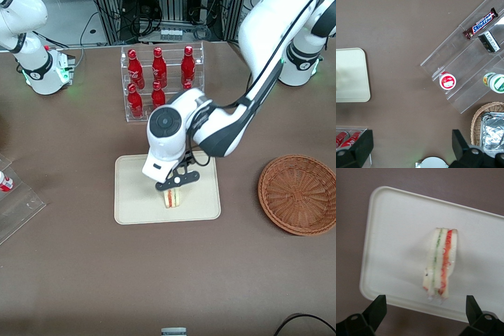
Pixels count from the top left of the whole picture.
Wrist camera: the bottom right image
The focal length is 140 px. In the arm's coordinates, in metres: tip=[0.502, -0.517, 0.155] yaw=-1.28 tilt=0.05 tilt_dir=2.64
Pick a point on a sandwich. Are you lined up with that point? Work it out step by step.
Sandwich: pixel (441, 264)
Going straight down, the gripper lands at: (432, 268)
Offset right in the picture: about 0.017 m
Offset up in the picture: about 0.009 m
Picture right, in the arm's axes = (cos(yaw), sin(yaw)) = (cos(-1.28), sin(-1.28)) = (0.287, -0.958)
Picture up, in the arm's axes = (-sin(yaw), cos(yaw)) = (0.958, 0.287)
Move = offset right * picture right + offset up * picture up = 0.017 * (0.287, -0.958) + 0.009 * (0.958, 0.287) = (0.014, -0.014) m
Goal = tip + move = (0.502, -0.517) + (0.014, -0.014) = (0.516, -0.531) m
Length of the move = sqrt(0.014^2 + (-0.014)^2) = 0.01980 m
Lined up (within 0.02 m)? 0.01980 < 0.02, so yes
